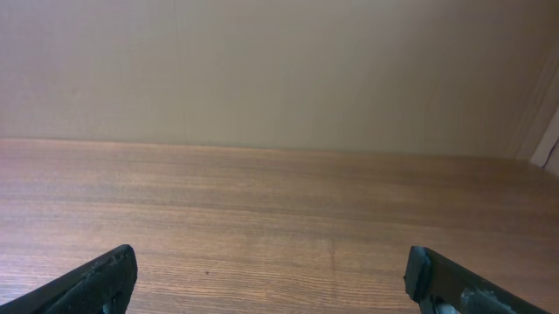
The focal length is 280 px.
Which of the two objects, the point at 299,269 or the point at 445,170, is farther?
the point at 445,170

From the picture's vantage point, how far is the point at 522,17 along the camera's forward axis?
1.684 feet

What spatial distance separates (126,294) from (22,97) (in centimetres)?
75.3

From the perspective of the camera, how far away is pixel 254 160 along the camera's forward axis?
1.912ft

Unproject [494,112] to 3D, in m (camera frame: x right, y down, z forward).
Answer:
(0.460, -0.092, 0.591)

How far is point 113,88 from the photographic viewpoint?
600 millimetres

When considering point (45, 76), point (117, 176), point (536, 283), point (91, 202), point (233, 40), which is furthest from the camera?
point (45, 76)

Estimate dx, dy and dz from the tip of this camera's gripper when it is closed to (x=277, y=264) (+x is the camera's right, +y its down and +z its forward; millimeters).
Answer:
(1, 94, 241)

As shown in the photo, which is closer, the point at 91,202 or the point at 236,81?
the point at 91,202

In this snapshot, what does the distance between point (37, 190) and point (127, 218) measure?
19.2 cm

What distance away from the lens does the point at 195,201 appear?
44.9 cm

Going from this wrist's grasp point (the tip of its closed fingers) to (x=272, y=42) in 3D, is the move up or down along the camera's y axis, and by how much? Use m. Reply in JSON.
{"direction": "up", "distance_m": 0.257}

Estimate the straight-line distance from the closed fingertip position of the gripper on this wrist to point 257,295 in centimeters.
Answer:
23.3

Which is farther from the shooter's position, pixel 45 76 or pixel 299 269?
pixel 45 76

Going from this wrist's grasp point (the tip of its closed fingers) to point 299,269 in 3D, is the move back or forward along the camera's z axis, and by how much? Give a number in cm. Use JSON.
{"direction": "forward", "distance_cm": 23.6}

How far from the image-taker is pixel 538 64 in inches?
21.47

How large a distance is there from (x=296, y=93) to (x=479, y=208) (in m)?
0.38

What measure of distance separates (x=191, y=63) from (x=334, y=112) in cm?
31.4

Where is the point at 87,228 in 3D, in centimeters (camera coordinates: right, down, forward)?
(-25.8, 9.8, 38.4)

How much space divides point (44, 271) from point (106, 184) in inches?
7.57

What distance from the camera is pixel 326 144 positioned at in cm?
63.8

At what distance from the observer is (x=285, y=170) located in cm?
55.1

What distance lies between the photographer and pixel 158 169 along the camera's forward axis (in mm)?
537

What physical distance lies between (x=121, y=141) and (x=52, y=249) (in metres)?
0.35

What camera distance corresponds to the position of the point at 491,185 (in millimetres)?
521

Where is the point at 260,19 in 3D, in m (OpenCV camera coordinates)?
(-0.030, -0.259, 0.533)

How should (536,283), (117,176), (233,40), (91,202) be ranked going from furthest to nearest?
(233,40)
(117,176)
(91,202)
(536,283)
